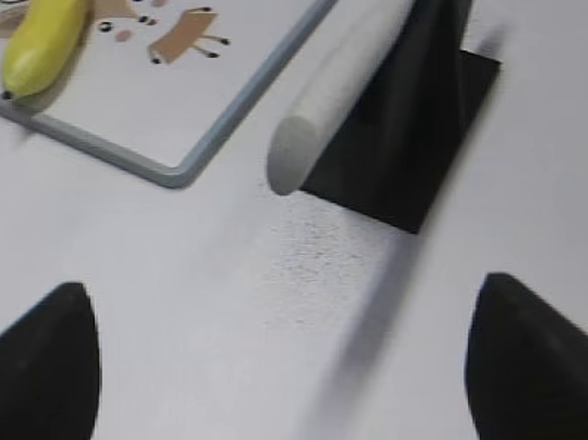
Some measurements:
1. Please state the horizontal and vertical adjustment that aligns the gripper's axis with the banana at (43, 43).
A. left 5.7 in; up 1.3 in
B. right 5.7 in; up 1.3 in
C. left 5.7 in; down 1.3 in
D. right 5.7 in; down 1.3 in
C. left 5.7 in; down 1.3 in
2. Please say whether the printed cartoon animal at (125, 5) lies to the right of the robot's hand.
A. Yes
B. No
B. No
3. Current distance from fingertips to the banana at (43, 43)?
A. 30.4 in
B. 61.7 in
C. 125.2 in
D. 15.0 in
D. 15.0 in
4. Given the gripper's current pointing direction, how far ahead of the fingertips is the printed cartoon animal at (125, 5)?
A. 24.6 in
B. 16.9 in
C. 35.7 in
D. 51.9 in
B. 16.9 in
